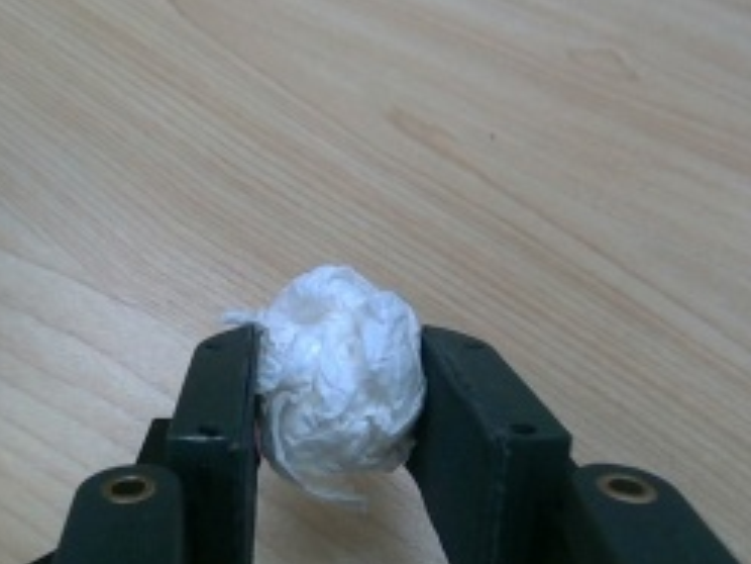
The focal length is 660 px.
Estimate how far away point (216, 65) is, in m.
0.20
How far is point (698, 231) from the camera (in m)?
0.17
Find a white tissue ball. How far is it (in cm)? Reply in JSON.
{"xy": [340, 362], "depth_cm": 9.1}
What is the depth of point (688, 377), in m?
0.15
